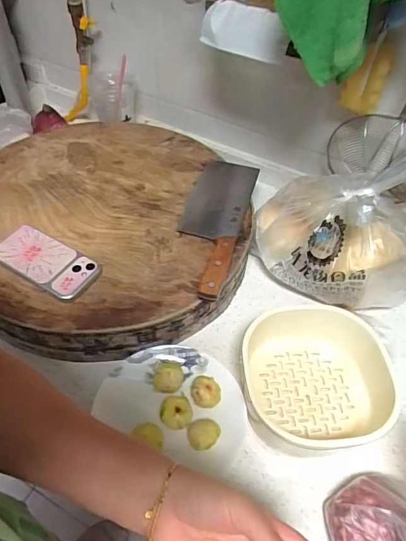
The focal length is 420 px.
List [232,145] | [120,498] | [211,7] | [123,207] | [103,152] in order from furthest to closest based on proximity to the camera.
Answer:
[232,145]
[103,152]
[123,207]
[211,7]
[120,498]

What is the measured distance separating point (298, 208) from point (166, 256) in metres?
0.205

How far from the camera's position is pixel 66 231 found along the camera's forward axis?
0.640 metres

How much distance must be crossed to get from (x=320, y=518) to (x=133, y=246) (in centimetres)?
42.3

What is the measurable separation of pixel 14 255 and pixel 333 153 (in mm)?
541

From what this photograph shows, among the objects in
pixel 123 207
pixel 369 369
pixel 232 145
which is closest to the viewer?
pixel 369 369

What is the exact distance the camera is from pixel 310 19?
1.439 ft

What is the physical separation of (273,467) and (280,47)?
52.9 centimetres

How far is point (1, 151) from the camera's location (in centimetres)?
76.0

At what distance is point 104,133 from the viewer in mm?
798

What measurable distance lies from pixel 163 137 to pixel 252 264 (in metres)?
0.305

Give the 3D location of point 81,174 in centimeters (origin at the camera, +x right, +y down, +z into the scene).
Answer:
(-21.0, -16.7, 72.7)

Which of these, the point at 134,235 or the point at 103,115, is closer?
the point at 134,235

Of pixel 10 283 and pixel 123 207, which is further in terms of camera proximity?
pixel 123 207

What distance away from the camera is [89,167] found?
739 millimetres

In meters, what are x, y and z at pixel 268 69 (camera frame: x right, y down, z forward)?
(0.100, -0.309, 0.650)

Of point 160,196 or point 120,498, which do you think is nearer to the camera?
point 120,498

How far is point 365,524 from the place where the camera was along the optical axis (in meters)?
0.434

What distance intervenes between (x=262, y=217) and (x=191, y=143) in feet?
0.767

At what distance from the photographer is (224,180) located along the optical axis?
721 millimetres

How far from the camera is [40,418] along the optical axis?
1.070ft

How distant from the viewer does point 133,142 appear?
0.788 meters

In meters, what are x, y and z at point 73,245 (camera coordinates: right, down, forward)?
(-0.192, -0.037, 0.625)
